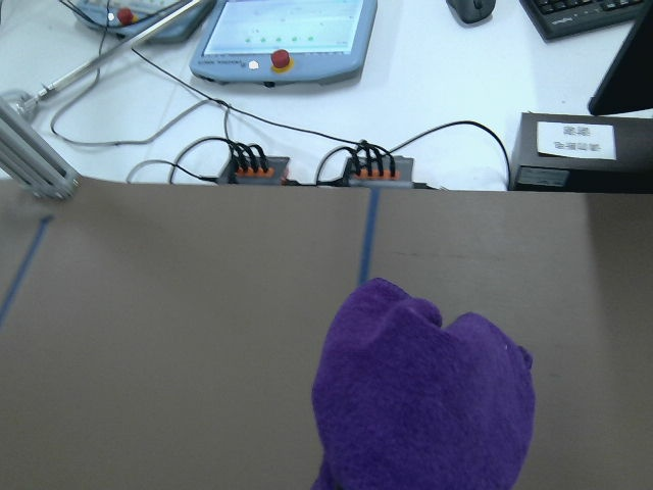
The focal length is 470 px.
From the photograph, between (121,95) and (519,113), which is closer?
(519,113)

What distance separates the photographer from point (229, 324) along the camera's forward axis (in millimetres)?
465

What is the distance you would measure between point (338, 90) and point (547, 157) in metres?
0.337

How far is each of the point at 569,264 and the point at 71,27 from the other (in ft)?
3.388

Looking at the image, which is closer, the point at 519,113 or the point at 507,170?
the point at 507,170

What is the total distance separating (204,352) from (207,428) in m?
0.070

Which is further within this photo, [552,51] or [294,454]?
[552,51]

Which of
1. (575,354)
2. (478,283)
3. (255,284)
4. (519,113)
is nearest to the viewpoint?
(575,354)

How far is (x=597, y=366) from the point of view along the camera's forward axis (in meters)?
0.383

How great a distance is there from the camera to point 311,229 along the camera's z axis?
49.9cm

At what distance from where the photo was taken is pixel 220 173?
0.702 metres

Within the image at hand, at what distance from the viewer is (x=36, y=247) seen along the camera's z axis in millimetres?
558

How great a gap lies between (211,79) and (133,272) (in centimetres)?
39.9

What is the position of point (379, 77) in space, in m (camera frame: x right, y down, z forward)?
(0.079, -0.256, 0.726)

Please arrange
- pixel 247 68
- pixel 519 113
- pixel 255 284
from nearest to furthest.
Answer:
pixel 255 284, pixel 519 113, pixel 247 68

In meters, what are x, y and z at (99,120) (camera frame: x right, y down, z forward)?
(-0.392, -0.210, 0.810)

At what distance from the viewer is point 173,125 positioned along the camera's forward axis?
0.769m

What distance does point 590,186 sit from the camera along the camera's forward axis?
20.59 inches

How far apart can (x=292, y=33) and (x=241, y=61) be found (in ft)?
0.320

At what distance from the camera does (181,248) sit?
0.519 metres

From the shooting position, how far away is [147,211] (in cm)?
55.2

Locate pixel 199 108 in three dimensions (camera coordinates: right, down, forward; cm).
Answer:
(-21.1, -22.1, 77.5)

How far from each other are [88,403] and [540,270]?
443 millimetres
